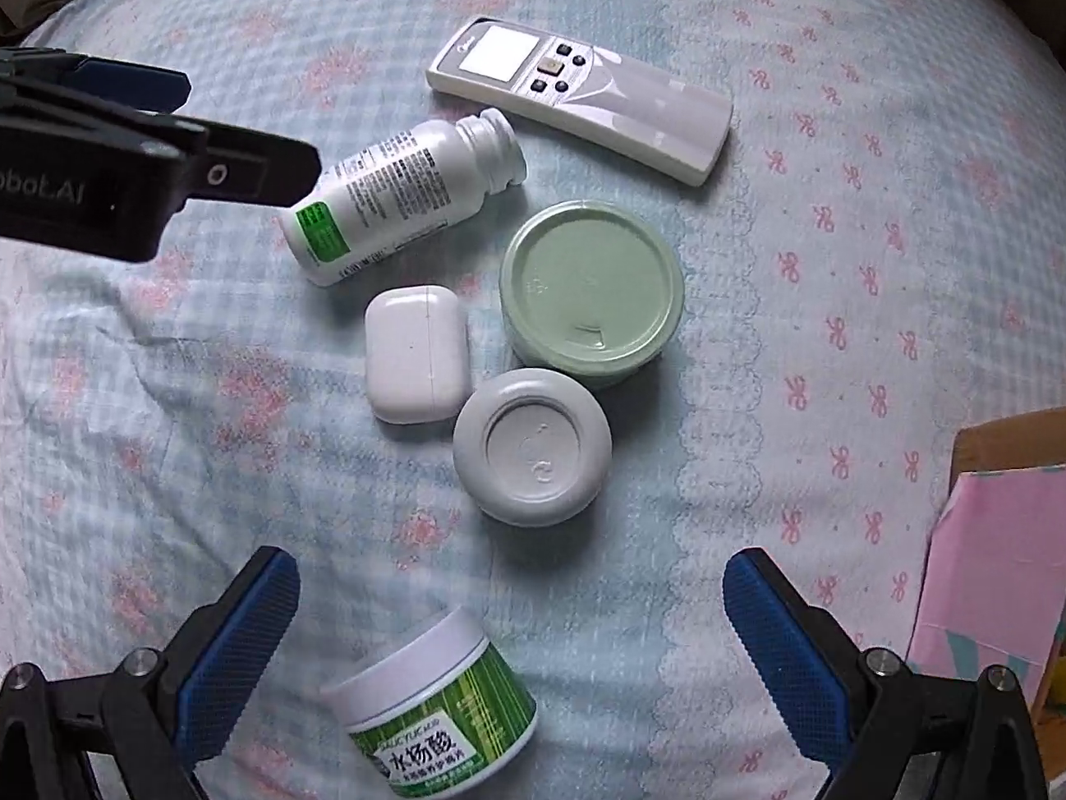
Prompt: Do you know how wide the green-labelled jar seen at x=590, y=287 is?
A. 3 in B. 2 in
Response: A

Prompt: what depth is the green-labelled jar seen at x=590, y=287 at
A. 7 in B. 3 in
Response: A

